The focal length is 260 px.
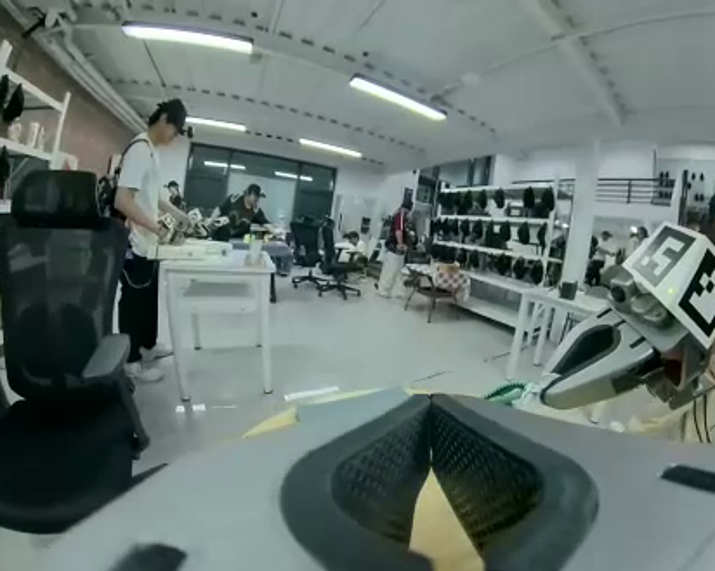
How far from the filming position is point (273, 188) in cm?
558.3

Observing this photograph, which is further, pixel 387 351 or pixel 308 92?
pixel 308 92

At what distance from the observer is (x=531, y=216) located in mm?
2651

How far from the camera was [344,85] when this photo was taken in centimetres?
305.9

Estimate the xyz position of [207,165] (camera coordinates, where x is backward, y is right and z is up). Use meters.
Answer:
(-5.313, -3.381, 2.500)

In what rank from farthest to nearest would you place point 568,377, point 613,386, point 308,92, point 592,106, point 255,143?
point 255,143
point 308,92
point 592,106
point 568,377
point 613,386

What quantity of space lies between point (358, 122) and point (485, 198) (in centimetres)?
267.0

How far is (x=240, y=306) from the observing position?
1.559 m

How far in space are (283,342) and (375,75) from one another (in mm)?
3131

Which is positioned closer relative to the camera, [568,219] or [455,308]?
[568,219]

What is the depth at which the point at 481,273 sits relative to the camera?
10.820 ft

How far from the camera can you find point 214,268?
4.519 ft

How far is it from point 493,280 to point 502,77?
8.023 ft

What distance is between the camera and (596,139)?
6.880ft

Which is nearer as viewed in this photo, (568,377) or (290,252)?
(568,377)

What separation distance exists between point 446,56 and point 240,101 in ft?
11.363

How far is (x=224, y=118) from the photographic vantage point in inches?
178.57

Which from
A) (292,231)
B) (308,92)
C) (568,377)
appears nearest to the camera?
(568,377)

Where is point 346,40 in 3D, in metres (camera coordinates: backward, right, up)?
(-2.110, -0.269, 2.476)

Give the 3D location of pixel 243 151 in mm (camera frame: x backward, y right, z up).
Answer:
(-5365, -2593, 2827)

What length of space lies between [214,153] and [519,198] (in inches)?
238.76

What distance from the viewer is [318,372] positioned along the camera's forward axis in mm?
2047

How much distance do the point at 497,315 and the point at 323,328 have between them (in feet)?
7.234
